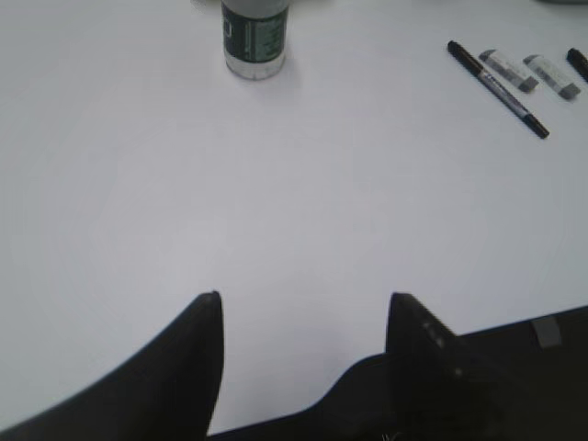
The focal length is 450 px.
Q: gripper-frame offset to the pen seen at (498, 89) in centimeters?
A: Right by 20.1 cm, up by 1.6 cm and forward by 37.0 cm
